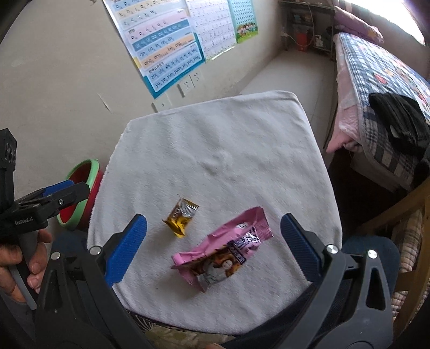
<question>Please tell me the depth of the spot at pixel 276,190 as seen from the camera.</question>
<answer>273 mm</answer>
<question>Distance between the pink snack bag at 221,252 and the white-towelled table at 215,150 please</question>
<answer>215 mm</answer>
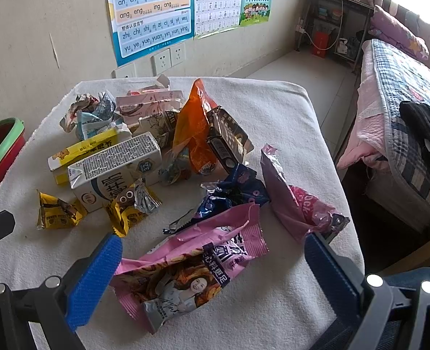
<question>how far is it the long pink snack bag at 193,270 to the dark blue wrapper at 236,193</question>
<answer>101 mm</answer>
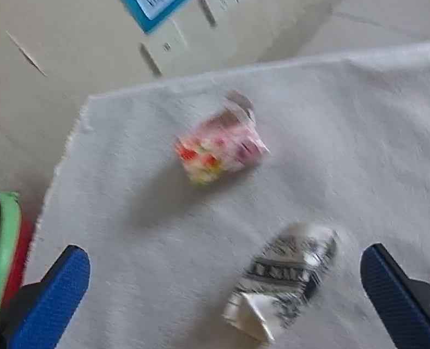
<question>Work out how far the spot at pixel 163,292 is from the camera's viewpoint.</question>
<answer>284 mm</answer>
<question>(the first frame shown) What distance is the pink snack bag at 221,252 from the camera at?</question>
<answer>206 mm</answer>
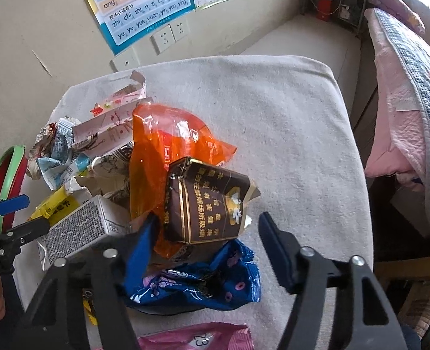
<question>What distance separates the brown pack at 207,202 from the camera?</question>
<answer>115 mm</answer>
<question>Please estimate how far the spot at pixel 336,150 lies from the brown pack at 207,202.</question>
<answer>163 mm</answer>
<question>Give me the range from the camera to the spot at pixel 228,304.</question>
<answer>108 mm</answer>
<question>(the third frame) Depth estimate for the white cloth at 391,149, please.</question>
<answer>269 mm</answer>
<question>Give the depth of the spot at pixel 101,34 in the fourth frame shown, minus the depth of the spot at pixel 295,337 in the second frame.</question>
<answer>189 mm</answer>
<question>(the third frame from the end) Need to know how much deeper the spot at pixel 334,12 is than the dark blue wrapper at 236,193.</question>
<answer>1323 mm</answer>
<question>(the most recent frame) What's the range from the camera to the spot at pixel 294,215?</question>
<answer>160 mm</answer>
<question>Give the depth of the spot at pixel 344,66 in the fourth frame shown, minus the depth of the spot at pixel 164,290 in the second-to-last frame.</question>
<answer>583 mm</answer>
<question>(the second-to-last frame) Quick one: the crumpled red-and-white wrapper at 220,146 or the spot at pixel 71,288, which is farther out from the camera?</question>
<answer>the crumpled red-and-white wrapper at 220,146</answer>
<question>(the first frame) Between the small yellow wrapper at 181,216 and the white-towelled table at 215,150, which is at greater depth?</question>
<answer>the white-towelled table</answer>
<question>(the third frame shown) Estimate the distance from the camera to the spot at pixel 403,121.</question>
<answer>275 mm</answer>
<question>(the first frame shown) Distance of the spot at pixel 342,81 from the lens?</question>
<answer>458 mm</answer>
